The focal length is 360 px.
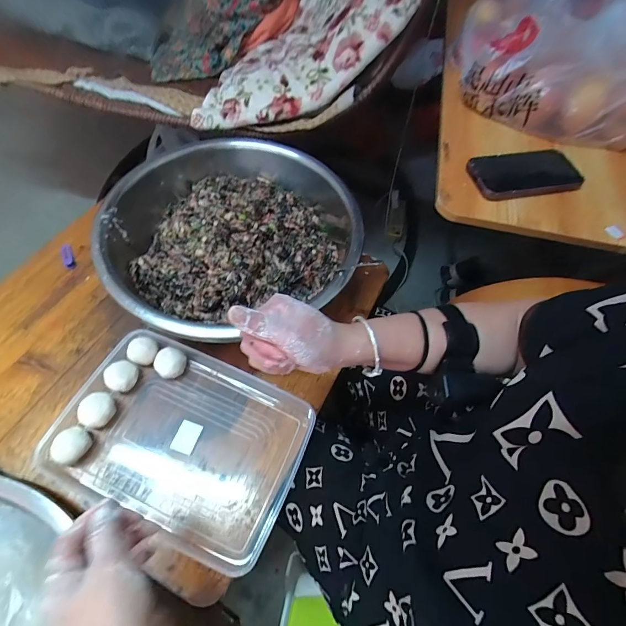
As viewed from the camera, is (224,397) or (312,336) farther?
(224,397)

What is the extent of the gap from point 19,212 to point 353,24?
54.54 inches

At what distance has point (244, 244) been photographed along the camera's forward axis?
0.529 meters

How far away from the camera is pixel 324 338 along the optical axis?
12.95 inches

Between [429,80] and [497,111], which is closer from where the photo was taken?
[497,111]

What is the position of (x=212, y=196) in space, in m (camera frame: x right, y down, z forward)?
(-0.156, -0.182, 0.560)

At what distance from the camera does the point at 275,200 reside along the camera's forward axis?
1.898ft

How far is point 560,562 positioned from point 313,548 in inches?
13.80

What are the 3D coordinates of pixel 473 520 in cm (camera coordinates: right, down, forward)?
(11.2, 14.5, 25.2)

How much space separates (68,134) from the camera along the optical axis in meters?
1.257

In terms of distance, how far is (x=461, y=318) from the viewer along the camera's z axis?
1.319ft

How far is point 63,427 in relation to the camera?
0.469 metres

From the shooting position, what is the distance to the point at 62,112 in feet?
3.965

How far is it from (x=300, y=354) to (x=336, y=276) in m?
0.207

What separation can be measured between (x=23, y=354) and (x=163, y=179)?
37.1cm

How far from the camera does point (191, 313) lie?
52.1 centimetres

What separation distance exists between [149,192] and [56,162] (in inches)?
37.84

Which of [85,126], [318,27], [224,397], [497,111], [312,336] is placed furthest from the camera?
[85,126]

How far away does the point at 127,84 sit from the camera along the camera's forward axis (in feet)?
2.640

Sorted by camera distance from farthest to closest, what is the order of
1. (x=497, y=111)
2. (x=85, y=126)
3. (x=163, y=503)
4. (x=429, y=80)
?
(x=429, y=80) → (x=85, y=126) → (x=497, y=111) → (x=163, y=503)

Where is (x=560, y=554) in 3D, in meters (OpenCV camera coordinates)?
(0.135, 0.132, 0.197)

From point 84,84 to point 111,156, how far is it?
0.552 metres

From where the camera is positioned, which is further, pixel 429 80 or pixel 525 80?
pixel 429 80
